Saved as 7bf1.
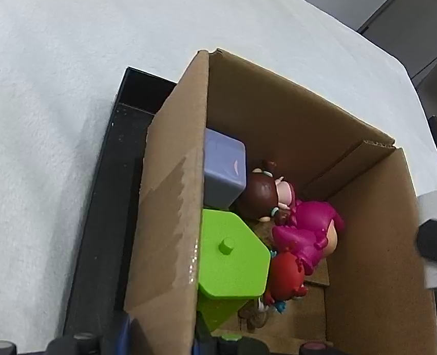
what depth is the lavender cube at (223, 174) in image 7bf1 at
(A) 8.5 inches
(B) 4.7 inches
(A) 8.5 inches
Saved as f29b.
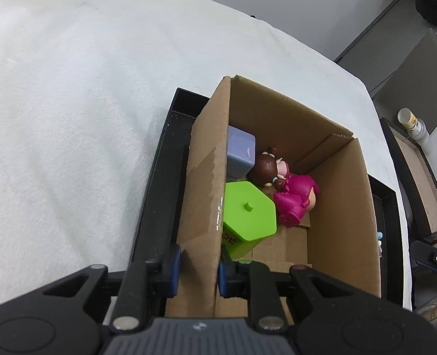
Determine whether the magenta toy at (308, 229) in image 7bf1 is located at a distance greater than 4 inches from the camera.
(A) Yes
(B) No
(A) Yes
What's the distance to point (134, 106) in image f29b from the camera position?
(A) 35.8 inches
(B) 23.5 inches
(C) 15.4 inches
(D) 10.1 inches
(D) 10.1 inches
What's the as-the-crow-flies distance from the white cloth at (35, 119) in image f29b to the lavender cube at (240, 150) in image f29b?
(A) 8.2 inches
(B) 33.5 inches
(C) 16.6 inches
(A) 8.2 inches
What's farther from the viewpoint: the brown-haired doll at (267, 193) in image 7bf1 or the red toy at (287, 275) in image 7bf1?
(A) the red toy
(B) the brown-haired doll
(B) the brown-haired doll
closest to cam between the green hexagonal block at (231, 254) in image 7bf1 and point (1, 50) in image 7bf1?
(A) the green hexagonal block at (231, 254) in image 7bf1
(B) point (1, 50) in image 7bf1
(A) the green hexagonal block at (231, 254) in image 7bf1
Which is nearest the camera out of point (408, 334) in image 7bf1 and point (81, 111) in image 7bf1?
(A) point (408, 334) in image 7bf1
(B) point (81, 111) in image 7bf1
(A) point (408, 334) in image 7bf1
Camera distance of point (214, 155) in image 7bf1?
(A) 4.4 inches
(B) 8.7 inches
(B) 8.7 inches
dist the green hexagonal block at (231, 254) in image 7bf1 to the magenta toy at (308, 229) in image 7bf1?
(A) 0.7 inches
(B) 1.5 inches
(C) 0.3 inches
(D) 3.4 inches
(D) 3.4 inches
